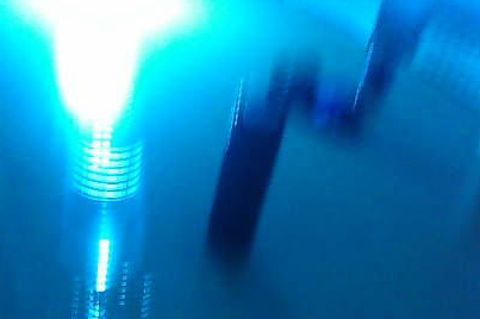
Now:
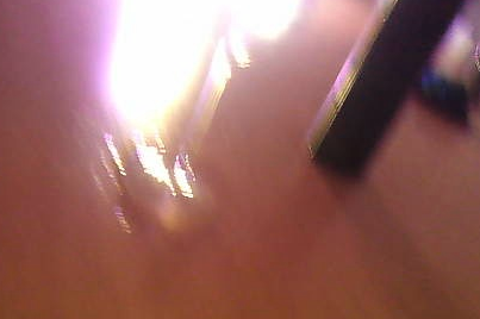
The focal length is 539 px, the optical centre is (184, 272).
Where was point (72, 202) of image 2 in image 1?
out of view
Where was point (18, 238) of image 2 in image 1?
out of view
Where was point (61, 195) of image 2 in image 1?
out of view
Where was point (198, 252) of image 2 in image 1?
out of view
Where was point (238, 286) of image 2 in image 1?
out of view
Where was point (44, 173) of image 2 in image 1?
out of view
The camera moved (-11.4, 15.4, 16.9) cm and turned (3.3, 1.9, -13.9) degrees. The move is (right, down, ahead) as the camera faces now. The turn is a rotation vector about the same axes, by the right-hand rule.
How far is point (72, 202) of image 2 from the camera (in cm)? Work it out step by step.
Same point in image 1: out of view, so can't triangulate
Depth by eye ≈ 34.6 cm
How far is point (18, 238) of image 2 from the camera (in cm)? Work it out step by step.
Same point in image 1: out of view, so can't triangulate
Depth by eye ≈ 30.4 cm
